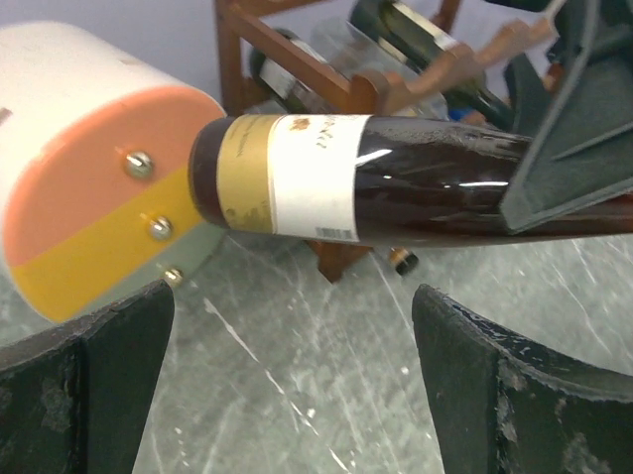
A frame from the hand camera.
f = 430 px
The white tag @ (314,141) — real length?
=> Around 7.0 centimetres, longest side.
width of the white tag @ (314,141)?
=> 4.8 centimetres
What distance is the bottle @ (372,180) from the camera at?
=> It's roughly 21.8 centimetres from the lens.
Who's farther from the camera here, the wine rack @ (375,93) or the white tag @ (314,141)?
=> The wine rack is farther.
